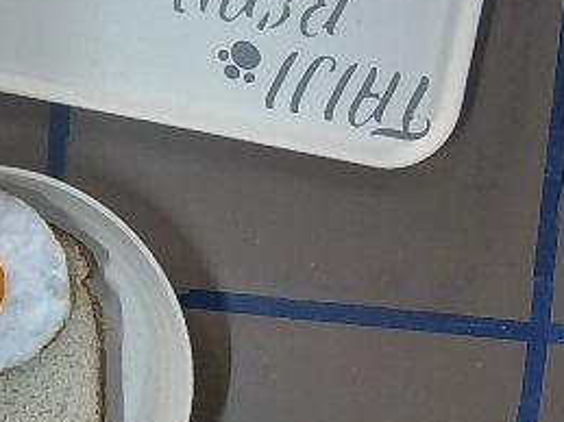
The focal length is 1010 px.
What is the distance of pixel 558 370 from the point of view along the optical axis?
1.592 ft

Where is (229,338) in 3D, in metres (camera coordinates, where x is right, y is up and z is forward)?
(-0.026, -0.063, 0.502)

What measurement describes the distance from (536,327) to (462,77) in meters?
0.13

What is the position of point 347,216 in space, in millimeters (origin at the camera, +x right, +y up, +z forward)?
(32, -3, 496)

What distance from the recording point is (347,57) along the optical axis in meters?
0.49

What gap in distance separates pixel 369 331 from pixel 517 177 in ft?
0.34

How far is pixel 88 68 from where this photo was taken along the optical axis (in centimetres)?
50.6

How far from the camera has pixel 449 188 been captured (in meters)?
0.49

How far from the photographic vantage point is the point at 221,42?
0.50 meters

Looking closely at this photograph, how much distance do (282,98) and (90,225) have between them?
0.361ft

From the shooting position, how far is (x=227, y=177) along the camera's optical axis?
19.76 inches

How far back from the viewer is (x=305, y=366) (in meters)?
0.50

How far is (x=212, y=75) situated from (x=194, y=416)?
168mm

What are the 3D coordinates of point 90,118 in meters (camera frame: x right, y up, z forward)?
(-0.093, 0.044, 0.508)

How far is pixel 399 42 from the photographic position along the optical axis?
49.2cm

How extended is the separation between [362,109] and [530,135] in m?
0.08

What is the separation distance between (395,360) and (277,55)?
158mm

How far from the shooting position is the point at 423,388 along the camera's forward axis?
0.49 metres
